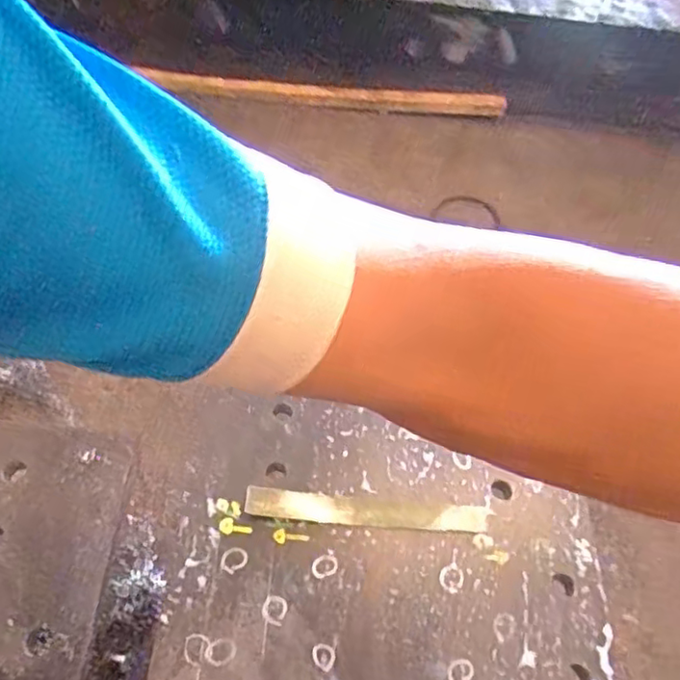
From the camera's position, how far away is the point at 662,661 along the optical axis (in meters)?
1.50

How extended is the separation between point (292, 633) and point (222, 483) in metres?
0.18

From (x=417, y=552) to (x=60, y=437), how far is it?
17.07 inches

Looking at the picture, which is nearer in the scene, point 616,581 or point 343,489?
point 343,489

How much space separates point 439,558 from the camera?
2.290 ft

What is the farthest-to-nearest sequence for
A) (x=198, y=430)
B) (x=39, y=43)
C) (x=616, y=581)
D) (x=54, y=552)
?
(x=616, y=581) → (x=198, y=430) → (x=54, y=552) → (x=39, y=43)

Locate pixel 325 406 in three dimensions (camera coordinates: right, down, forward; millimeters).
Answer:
(-19, 85, 780)

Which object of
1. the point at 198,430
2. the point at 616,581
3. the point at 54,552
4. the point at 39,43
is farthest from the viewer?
the point at 616,581

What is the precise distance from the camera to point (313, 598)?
653 mm

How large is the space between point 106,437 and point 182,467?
0.10m

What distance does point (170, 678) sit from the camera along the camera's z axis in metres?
0.59

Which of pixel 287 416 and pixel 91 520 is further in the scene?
pixel 287 416

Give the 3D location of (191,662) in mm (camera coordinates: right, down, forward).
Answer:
(-147, 318, 605)

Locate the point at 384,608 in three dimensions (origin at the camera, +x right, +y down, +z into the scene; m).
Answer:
(0.047, 0.285, 0.656)

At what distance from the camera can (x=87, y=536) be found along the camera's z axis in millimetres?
674

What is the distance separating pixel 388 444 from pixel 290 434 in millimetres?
122

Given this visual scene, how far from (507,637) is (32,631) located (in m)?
0.48

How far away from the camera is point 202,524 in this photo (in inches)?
27.06

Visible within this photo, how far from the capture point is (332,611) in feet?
2.13

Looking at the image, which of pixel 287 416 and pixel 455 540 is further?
pixel 287 416

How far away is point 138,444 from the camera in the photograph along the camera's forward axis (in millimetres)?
719

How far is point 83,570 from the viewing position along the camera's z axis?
0.66 meters

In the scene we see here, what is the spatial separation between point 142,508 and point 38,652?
0.548ft
